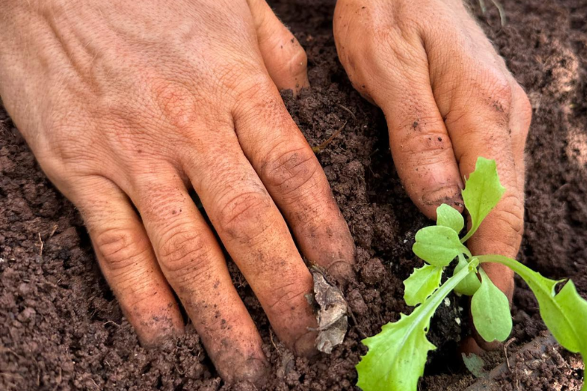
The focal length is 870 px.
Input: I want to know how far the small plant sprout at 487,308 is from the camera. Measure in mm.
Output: 330 millimetres
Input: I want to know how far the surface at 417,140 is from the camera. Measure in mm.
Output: 367 millimetres
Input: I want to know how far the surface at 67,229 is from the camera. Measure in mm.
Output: 370 millimetres
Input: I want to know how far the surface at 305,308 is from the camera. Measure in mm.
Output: 345 millimetres
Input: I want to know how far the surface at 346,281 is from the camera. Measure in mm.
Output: 356 millimetres
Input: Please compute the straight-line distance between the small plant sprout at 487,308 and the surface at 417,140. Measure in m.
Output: 0.08 metres
